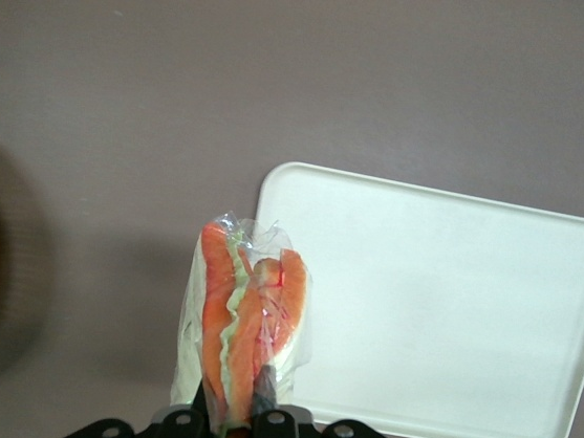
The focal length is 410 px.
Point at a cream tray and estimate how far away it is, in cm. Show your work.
Pixel: (437, 303)
Endpoints: (397, 435), (444, 192)
Size in the image = sqrt((444 - 397)**2 + (435 - 192)**2) = 248 px
Physical size ~ 26.9 cm
Depth = focal length * physical size / size in the image = 410 * 26.9 / 248 = 44.5 cm
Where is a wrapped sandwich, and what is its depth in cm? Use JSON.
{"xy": [244, 319], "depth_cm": 14.8}
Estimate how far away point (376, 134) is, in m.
0.410
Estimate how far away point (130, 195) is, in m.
0.414
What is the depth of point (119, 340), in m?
0.433
